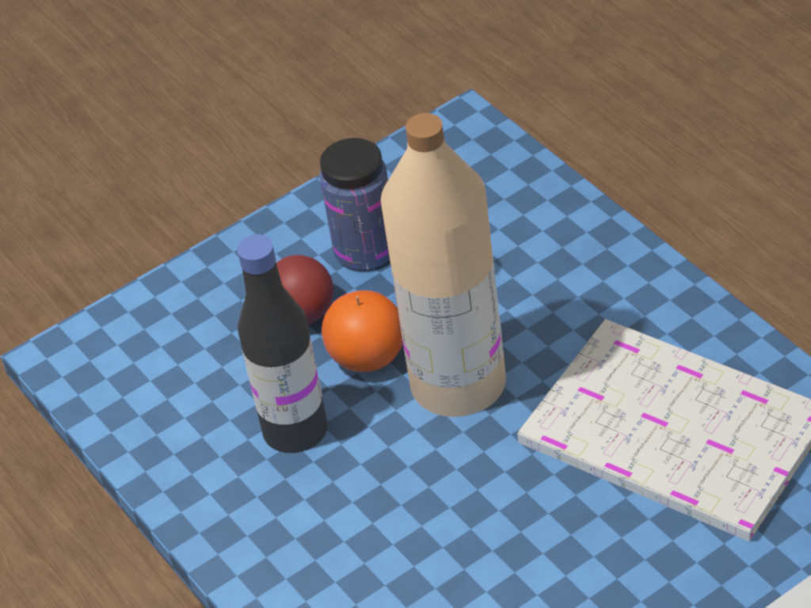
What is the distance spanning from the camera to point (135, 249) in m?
3.06

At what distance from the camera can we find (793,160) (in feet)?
9.97

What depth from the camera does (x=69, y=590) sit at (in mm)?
2645

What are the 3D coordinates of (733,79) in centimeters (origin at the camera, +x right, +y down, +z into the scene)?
(48.6, -33.2, 317.1)

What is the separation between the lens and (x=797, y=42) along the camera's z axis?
3.21 meters

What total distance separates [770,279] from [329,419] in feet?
3.62

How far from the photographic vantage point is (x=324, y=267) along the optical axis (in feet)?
6.58

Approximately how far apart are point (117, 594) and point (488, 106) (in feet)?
2.71

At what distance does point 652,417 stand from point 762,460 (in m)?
0.11

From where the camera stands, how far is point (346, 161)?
6.545ft

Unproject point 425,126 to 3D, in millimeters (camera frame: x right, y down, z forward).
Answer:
(16, -144, 1733)

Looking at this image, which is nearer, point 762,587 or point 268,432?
point 762,587

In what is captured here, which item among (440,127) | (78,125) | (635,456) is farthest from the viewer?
(78,125)

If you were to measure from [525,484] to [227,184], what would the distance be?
4.449 ft

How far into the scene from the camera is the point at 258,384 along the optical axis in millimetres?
1860

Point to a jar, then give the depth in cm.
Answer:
[355,202], 199.7 cm

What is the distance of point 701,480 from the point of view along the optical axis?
1831 mm

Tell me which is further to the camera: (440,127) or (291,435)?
(291,435)
